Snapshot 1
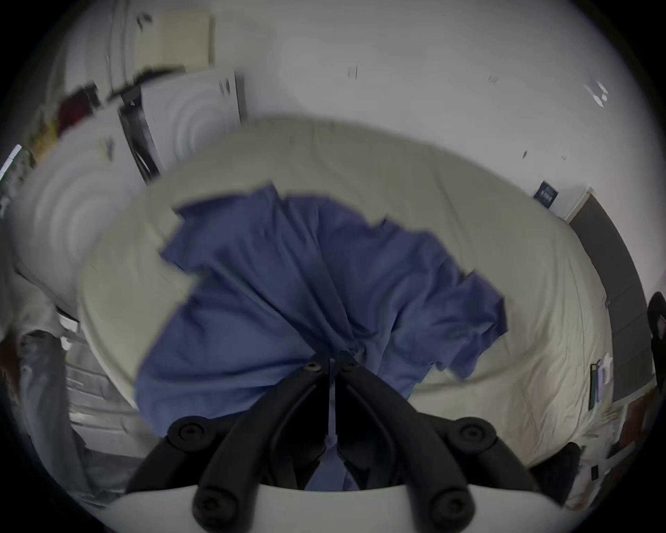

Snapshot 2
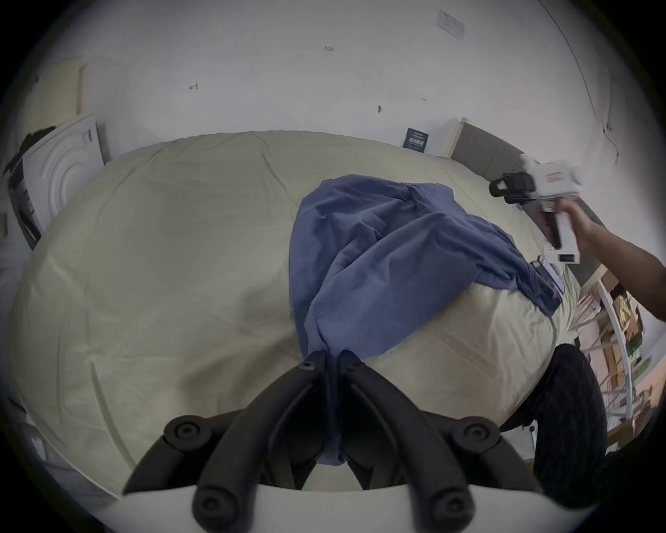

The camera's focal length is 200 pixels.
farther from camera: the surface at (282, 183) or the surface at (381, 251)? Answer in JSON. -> {"estimate": "surface at (282, 183)"}
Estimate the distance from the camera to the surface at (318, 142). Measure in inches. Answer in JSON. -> {"estimate_in": 25.2}
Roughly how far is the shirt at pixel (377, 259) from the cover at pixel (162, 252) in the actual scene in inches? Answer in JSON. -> {"estimate_in": 11.1}
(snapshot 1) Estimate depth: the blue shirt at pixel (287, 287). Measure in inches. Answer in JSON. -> {"estimate_in": 9.1}
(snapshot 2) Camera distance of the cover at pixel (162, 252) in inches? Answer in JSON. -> {"estimate_in": 8.0}
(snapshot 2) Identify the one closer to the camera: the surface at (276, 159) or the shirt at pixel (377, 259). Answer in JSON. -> {"estimate": "shirt at pixel (377, 259)"}
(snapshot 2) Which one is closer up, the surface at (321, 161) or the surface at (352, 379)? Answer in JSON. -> {"estimate": "surface at (352, 379)"}
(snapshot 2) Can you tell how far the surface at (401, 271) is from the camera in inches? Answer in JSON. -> {"estimate_in": 8.3}
